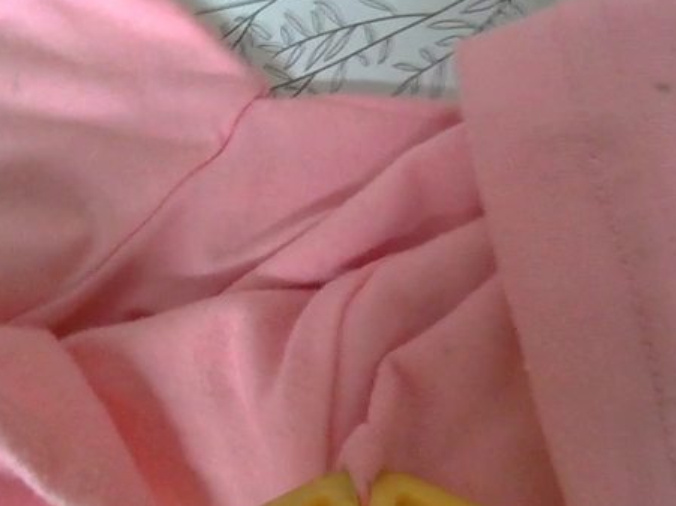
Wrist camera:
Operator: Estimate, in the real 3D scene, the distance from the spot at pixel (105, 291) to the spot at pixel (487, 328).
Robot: 7.4 cm
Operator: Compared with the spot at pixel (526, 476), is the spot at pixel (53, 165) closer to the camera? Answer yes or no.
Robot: no
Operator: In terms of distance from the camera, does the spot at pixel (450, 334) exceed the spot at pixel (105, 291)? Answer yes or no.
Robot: no
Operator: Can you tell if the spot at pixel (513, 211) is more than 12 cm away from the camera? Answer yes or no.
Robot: no
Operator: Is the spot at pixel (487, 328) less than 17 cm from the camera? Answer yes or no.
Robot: yes
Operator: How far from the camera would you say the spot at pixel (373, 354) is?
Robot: 9.8 cm
